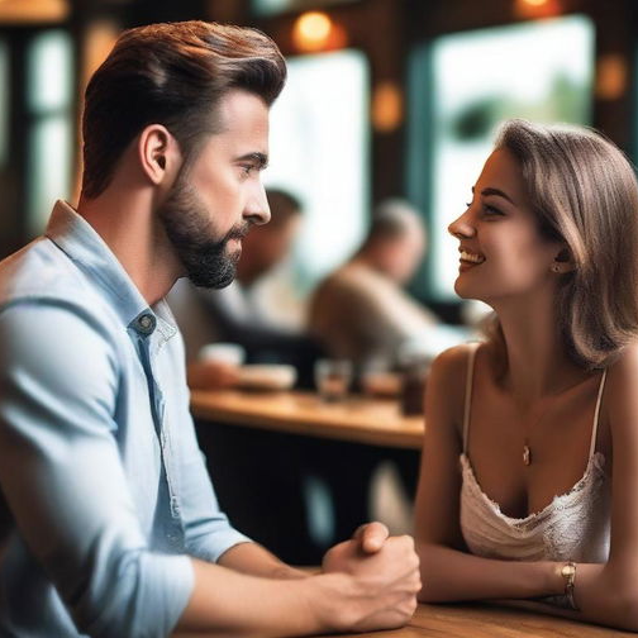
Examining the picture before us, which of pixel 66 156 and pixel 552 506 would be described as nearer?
pixel 552 506

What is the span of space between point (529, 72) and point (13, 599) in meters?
6.20

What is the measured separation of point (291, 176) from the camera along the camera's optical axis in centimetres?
888

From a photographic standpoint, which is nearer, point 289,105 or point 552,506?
point 552,506

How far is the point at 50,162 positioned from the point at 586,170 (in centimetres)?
726

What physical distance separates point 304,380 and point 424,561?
407 centimetres

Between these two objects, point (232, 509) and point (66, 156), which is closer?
point (232, 509)

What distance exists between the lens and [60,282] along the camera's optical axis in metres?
1.65

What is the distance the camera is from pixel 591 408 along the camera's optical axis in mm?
2096

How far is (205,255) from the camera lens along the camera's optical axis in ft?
6.10

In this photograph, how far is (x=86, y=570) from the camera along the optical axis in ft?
4.87

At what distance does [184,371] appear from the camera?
2080mm

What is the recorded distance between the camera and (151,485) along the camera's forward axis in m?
1.78

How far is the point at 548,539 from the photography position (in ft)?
6.82

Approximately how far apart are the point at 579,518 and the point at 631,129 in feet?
16.0

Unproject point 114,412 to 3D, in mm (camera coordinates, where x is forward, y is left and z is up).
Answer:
(1686, 255, -116)

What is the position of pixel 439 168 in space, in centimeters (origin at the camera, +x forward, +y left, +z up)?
(806, -72, 89)

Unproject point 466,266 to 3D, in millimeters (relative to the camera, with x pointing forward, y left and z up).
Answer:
(2228, -242, 86)

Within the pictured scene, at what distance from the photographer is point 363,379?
489 centimetres

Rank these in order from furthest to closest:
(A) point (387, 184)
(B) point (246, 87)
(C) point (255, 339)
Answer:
1. (A) point (387, 184)
2. (C) point (255, 339)
3. (B) point (246, 87)

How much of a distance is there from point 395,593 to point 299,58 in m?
7.33

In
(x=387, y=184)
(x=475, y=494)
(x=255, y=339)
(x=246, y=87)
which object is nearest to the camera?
(x=246, y=87)

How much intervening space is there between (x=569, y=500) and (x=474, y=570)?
8.0 inches
